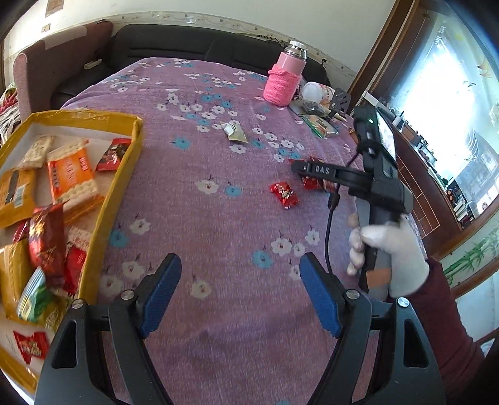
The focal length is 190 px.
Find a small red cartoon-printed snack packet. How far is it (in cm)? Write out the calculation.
Pixel: (281, 189)
Endpoints: (275, 183), (294, 205)
Apparent size = sqrt((294 - 275)**2 + (205 - 183)**2) = 29 px
Physical size ~ 3.9 cm
Depth = focal length * physical size / apparent size = 190 * 3.9 / 29 = 25.6 cm
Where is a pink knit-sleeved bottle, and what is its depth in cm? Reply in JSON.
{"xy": [284, 75], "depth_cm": 38.6}
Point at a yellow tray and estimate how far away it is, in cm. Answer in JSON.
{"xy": [94, 125], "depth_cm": 19.8}
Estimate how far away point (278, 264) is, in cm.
19.7
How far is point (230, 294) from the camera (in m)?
0.16
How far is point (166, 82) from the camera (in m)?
0.38
